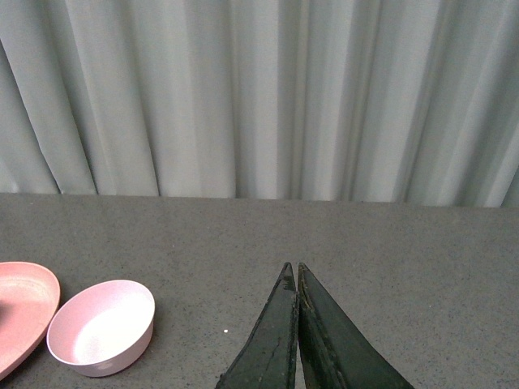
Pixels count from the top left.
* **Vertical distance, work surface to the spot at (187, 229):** 0.0 in
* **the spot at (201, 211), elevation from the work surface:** 0.0 in
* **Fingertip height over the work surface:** 11.4 in
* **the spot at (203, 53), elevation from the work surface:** 11.9 in
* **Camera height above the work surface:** 14.1 in
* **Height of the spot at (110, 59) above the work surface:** 11.5 in
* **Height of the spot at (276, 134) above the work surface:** 5.9 in
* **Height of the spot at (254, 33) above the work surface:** 13.1 in
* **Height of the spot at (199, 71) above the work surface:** 10.7 in
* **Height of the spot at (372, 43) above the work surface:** 12.5 in
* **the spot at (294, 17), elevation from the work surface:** 14.1 in
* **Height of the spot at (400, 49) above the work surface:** 12.1 in
